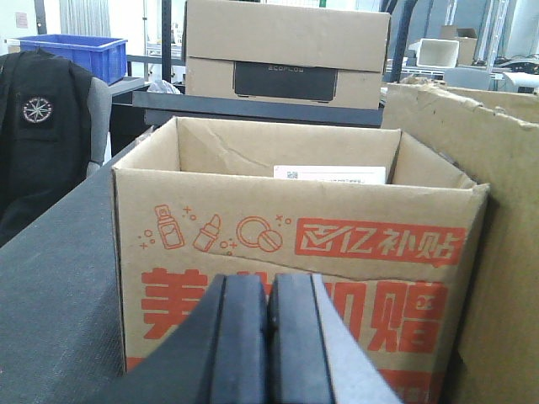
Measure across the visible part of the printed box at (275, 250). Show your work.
True size ≈ 19.6 cm
Edges: (117, 231), (469, 275)
Size in the image = sqrt((469 - 117)^2 + (275 - 231)^2) = 355 px
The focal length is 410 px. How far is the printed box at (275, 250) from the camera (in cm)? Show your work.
Distance = focal length * true size / size in the image = 410 * 19.6 / 355 = 22.6 cm
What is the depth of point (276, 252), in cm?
23.0
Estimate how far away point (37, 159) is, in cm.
108.5
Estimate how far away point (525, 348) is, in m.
0.188
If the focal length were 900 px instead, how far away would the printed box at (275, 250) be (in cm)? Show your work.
Distance = focal length * true size / size in the image = 900 * 19.6 / 355 = 49.7 cm
